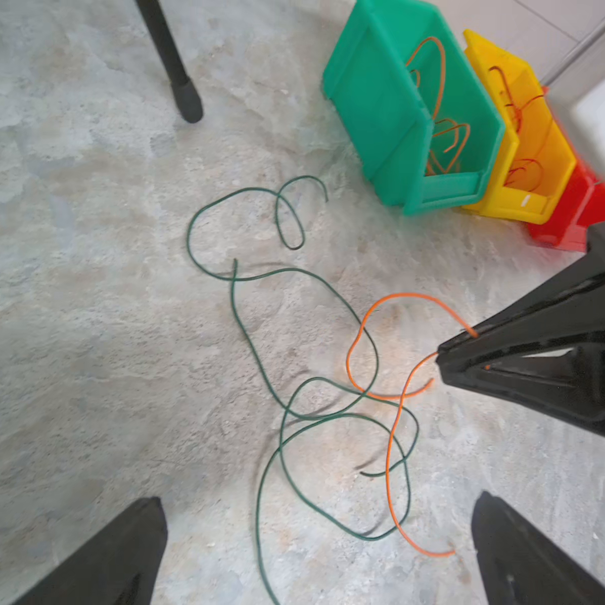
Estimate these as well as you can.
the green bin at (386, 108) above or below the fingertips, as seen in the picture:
above
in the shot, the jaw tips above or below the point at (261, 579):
above
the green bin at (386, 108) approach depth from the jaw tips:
26.4 centimetres
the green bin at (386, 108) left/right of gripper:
right
